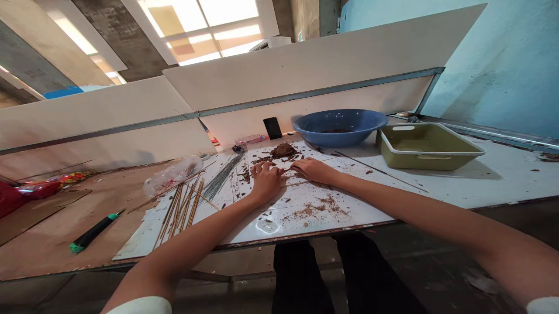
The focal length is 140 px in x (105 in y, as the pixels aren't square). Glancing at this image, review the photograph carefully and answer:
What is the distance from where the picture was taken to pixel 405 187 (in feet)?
1.229

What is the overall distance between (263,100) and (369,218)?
0.713 meters

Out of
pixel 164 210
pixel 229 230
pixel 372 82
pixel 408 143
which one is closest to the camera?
pixel 229 230

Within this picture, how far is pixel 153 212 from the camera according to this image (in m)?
0.472

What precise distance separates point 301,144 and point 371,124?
33.9 cm

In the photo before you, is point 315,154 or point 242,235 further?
point 315,154

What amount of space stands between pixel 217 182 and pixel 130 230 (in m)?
0.307

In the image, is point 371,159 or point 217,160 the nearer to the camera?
point 371,159

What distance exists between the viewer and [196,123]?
2.433 feet

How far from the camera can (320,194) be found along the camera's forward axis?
396 mm

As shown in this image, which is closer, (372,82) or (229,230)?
(229,230)

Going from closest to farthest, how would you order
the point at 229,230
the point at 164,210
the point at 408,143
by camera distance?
the point at 229,230, the point at 164,210, the point at 408,143

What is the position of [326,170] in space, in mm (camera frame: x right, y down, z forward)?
(145, 52, 389)

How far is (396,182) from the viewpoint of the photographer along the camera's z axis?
1.283ft

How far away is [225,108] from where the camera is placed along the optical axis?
0.674 meters

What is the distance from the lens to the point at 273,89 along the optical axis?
0.623 meters

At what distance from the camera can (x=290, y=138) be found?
0.799 m

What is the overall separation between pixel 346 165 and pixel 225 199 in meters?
0.453

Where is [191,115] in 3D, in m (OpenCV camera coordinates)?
(-0.435, -0.279, 0.691)

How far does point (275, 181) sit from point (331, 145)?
1.227 ft

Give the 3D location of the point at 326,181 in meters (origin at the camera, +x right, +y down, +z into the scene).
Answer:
(0.146, 0.094, 0.390)

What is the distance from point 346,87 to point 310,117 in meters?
0.226

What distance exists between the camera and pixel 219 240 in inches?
12.39
